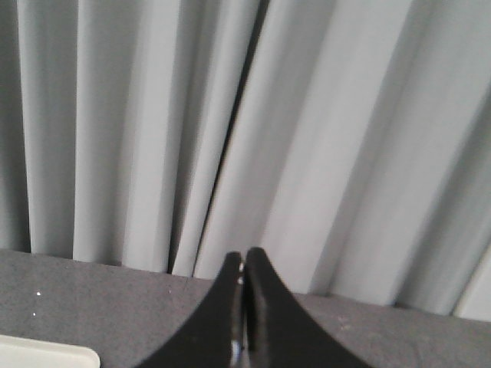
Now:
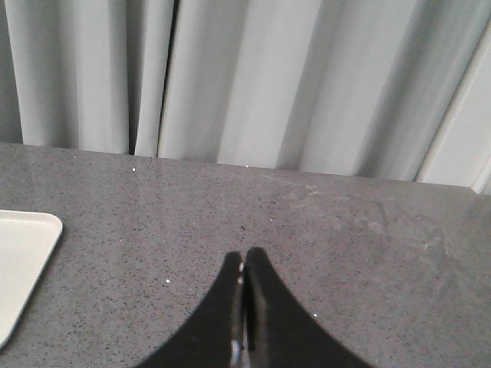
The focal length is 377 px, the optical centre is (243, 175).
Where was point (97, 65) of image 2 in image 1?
[146, 197]
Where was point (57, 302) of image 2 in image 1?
out of view
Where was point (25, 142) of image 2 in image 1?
[74, 258]
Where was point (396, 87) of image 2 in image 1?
[429, 226]
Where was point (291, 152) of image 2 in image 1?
[323, 277]
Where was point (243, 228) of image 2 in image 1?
out of view
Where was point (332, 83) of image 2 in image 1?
[365, 217]
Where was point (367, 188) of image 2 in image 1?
[402, 323]
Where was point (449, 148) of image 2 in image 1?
[487, 286]
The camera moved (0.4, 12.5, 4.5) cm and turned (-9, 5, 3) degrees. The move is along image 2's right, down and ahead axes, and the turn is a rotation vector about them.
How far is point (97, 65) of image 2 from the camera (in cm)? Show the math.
Same point in image 1: (146, 197)
Lens distortion: small
With the camera's turn undone = (146, 197) rotated by (9, -5, -3) degrees = (109, 144)
Disparity in y = 144 − 65 = 79 px
Pixels from centre = 144 − 175 = -31 px
Depth = (focal length × move down − pixels from centre × move ahead) / disparity = (377 × 12.5 − (-31) × 4.5) / 79 = (4712.5 − (-139.5)) / 79 = 4852 / 79 = 61.4 cm
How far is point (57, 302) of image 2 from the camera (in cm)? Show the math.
Same point in image 1: out of view, so can't triangulate
Estimated depth ≈ 43.2 cm
